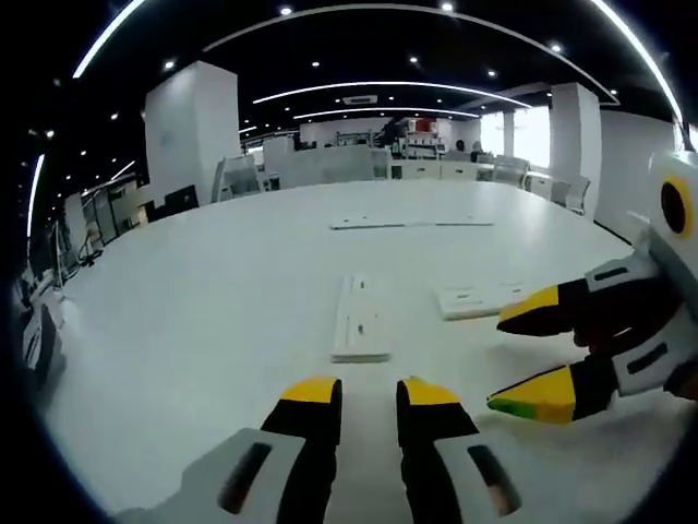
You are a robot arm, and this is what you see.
distance from camera to point (299, 167) (meters) ... 1.07
point (220, 130) range from camera (meters) ... 2.17
camera range to point (506, 128) (meters) ... 4.08
point (503, 380)/point (368, 100) closer to camera ... point (503, 380)
larger camera distance point (428, 310) or point (489, 97) ... point (489, 97)
line length point (506, 128) to point (428, 310) (meters) ... 6.31
